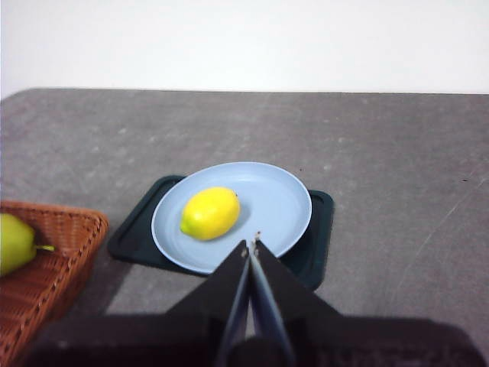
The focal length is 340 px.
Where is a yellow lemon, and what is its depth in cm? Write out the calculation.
Position in the image: (210, 213)
Edges: (198, 238), (223, 187)
Apparent span = sqrt((223 - 198)^2 + (238 - 187)^2) = 57 px
Actual span ≈ 6.9 cm
Distance = focal length * actual span / apparent span = 340 * 6.9 / 57 = 41.2 cm
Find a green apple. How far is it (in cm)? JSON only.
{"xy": [15, 243], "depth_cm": 38.6}
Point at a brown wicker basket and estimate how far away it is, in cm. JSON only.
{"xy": [54, 255], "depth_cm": 43.1}
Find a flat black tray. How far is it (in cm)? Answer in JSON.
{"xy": [317, 230], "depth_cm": 42.4}
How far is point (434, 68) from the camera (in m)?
0.673
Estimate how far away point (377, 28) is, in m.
0.656
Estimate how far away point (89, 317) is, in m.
0.058
